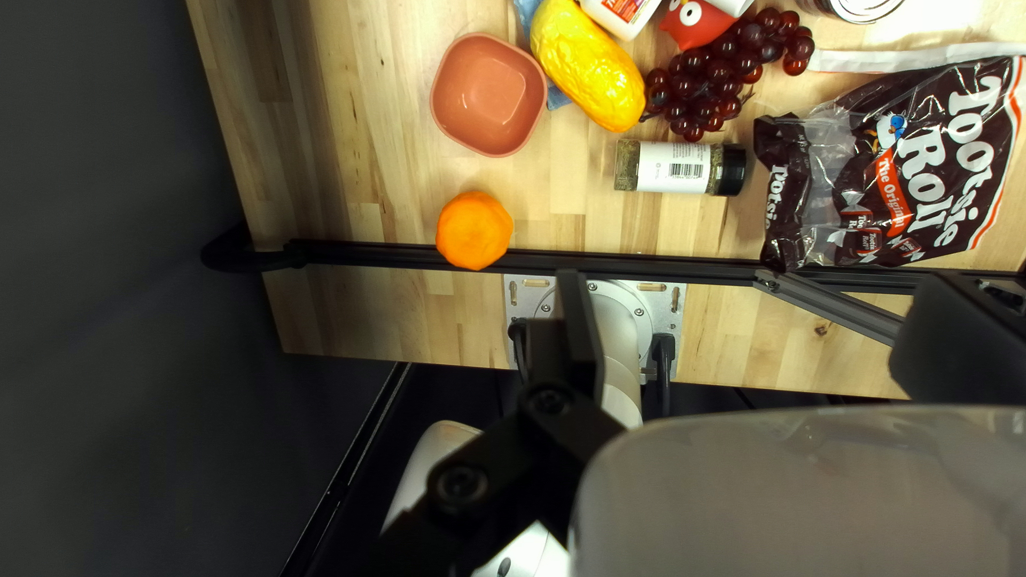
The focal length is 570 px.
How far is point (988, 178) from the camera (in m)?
0.438
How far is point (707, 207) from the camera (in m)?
0.530
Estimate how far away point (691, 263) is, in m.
0.554
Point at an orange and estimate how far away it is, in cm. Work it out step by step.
Position in the image: (474, 229)
Opposite edges: (461, 267), (486, 193)
Apparent span = √((486 - 461)² + (267 - 193)²) = 78 px
Physical span ≈ 7.3 cm
Distance = focal length · physical span / apparent span = 570 · 7.3 / 78 = 53.3 cm
